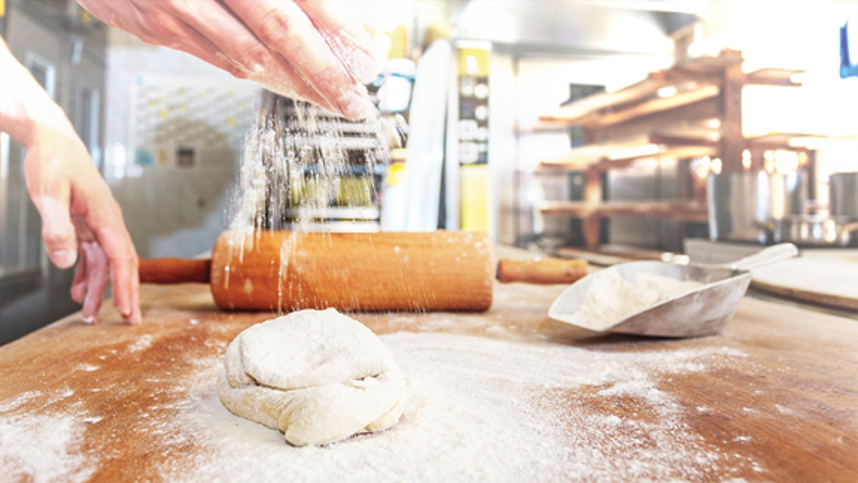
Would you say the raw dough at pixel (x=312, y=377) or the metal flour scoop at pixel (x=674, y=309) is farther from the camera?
The metal flour scoop.
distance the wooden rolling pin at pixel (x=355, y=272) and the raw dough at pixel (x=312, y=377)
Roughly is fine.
22 cm.
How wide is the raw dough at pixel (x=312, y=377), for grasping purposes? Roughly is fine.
12 cm.
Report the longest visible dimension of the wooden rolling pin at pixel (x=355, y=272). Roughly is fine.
46 cm.
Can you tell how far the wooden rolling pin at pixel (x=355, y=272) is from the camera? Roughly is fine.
59 cm.
